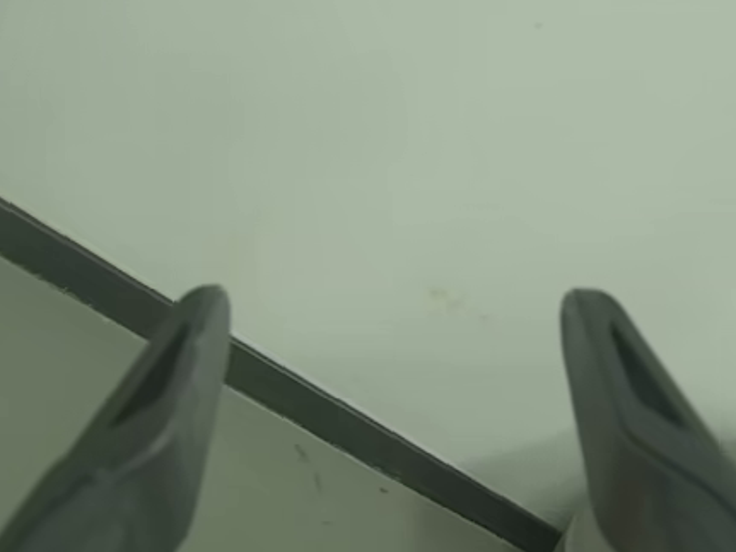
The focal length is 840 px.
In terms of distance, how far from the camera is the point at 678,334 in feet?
2.31

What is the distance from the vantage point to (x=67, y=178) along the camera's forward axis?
0.67 metres

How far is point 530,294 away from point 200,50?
32.7 centimetres

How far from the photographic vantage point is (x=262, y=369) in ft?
2.53

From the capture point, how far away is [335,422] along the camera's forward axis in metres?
0.81

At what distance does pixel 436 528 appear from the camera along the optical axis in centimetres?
85.1

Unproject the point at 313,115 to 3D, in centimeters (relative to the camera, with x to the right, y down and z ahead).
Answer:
(-3.9, -11.8, 61.1)

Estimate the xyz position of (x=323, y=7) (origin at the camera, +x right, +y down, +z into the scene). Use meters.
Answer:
(-0.029, -0.182, 0.561)

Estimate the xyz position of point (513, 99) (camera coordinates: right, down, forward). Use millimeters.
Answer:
(105, -126, 590)

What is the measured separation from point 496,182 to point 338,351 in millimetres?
225

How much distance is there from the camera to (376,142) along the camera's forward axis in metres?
0.62

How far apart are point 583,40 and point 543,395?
342 mm

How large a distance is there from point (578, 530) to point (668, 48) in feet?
1.44

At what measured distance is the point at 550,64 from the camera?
0.57 metres

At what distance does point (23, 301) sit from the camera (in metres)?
0.70

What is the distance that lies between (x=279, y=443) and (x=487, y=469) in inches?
8.51

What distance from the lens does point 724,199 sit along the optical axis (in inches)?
24.43
